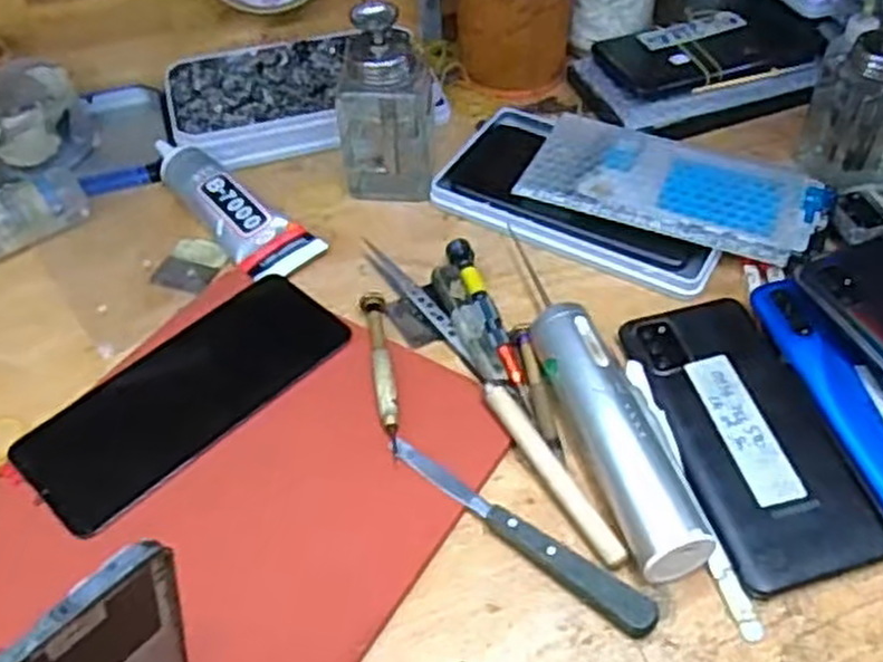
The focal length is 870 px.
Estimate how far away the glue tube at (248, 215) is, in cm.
52.6
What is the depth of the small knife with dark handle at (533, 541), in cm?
38.8
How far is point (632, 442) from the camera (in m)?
0.399
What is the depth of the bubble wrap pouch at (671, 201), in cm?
53.8
